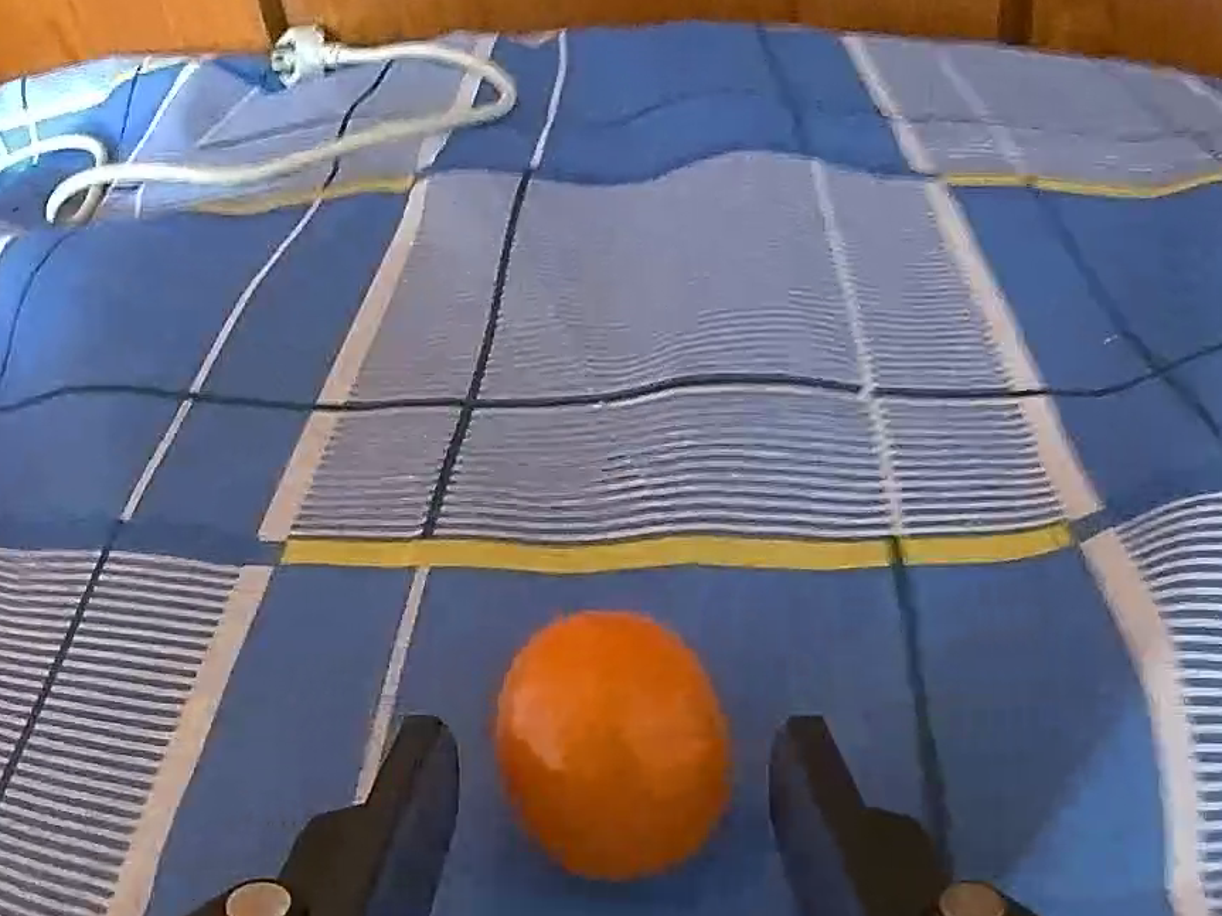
Q1. Can you estimate how wide the orange actually is in inches?
A1. A gripper closing on the orange needs an opening of about 1.3 inches.

